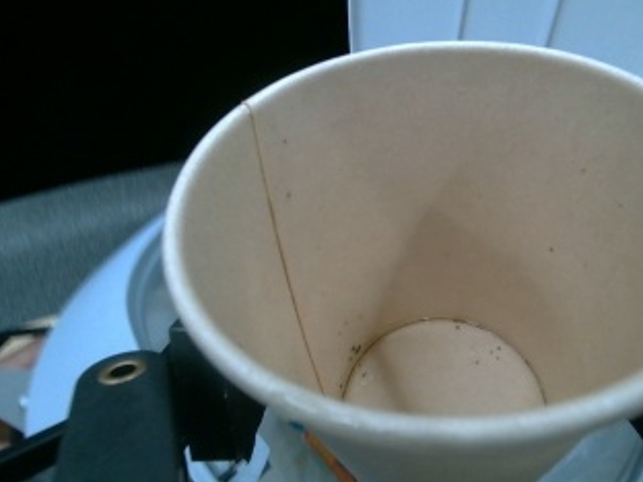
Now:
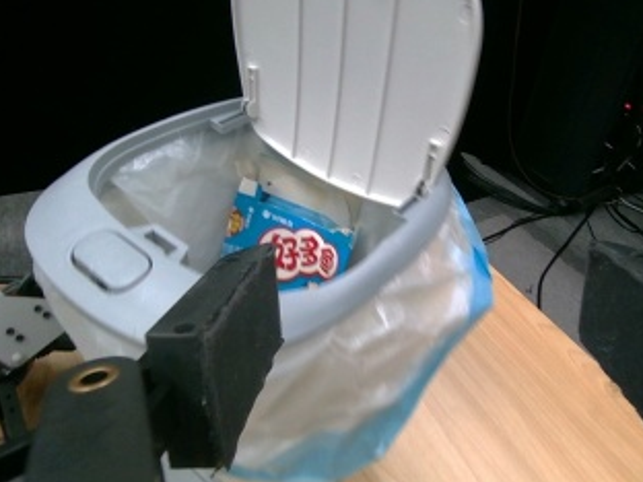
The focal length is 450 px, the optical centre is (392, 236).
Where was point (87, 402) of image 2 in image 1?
on the gripper
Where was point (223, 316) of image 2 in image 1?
on the gripper
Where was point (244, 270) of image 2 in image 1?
on the gripper
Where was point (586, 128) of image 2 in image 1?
out of view
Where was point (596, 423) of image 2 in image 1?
out of view
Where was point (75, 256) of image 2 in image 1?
out of view
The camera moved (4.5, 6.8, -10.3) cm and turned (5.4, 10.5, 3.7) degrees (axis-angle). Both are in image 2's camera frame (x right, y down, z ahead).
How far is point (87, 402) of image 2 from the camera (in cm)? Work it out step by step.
Same point in image 1: it moves with the camera, so can't triangulate
Depth ≈ 5.6 cm
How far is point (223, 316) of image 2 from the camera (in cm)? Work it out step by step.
Same point in image 1: it moves with the camera, so can't triangulate
Depth ≈ 7.1 cm
